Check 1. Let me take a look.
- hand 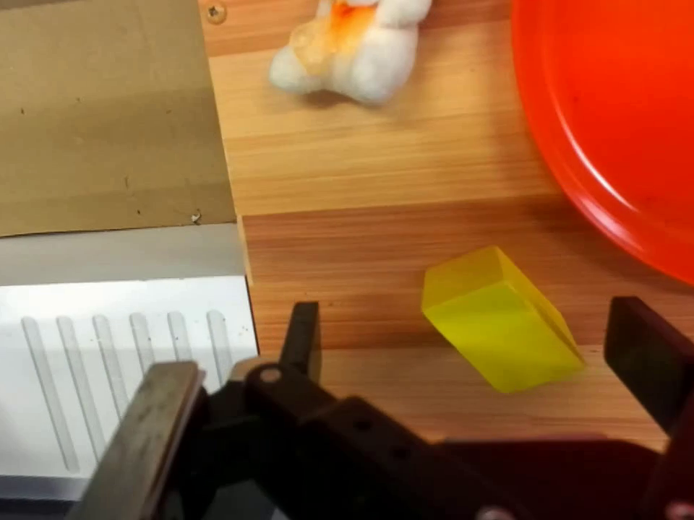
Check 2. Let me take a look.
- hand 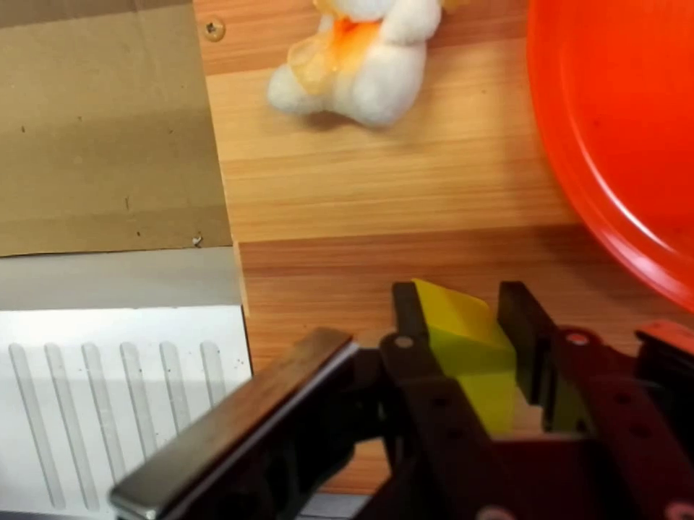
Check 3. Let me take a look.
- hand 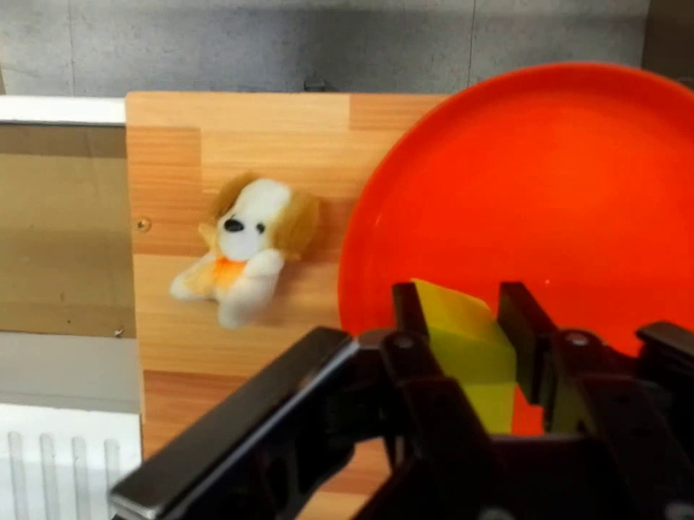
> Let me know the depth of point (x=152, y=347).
Depth: 10.9 inches.
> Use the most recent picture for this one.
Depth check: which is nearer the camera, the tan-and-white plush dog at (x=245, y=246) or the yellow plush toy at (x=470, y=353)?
The yellow plush toy is nearer the lens.
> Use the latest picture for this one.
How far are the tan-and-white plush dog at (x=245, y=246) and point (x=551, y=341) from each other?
roughly 5.3 inches
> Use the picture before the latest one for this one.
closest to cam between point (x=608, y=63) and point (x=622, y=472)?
Point (x=622, y=472) sits closer.
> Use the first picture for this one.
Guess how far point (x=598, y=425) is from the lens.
I'd say 8.4 inches.
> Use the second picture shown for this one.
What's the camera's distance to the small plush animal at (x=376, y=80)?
Estimated at 5.8 inches.
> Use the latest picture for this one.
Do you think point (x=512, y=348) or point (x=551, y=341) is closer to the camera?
Going with point (x=551, y=341).
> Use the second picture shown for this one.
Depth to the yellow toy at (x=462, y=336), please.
I'd estimate 6.0 inches.
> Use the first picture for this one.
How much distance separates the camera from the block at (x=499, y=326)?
Approximately 6.7 inches.
